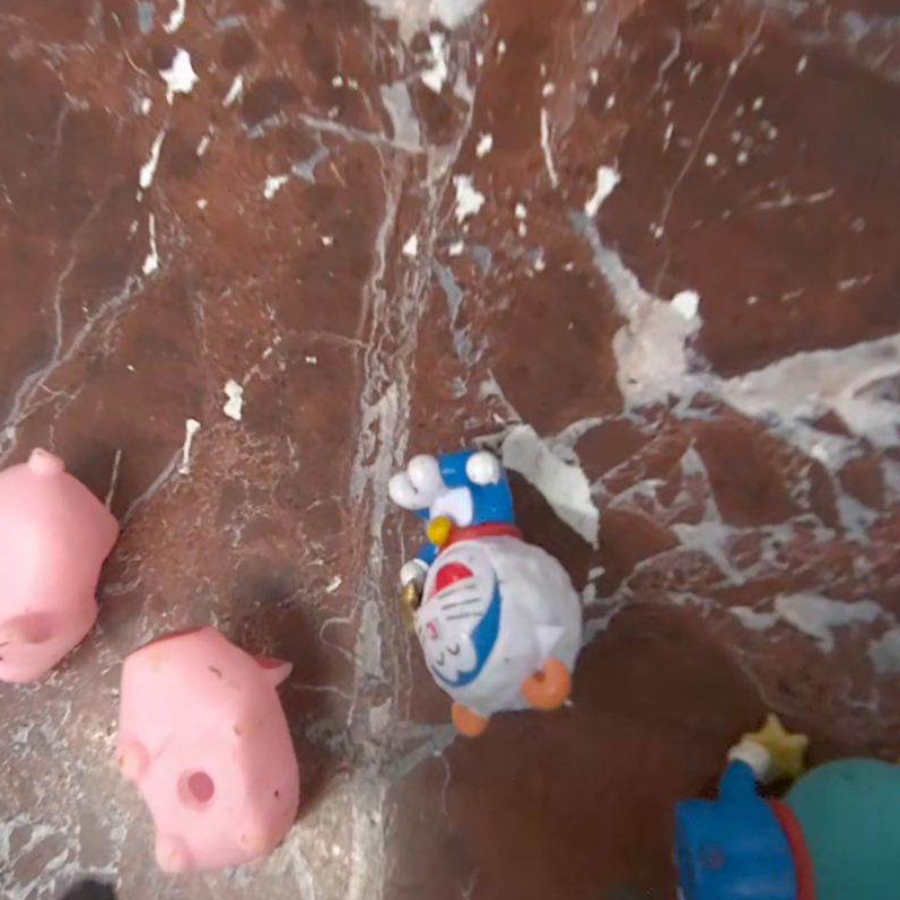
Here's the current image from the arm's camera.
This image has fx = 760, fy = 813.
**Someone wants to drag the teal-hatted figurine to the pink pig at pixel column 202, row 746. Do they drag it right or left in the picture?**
Left.

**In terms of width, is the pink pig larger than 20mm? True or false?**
True.

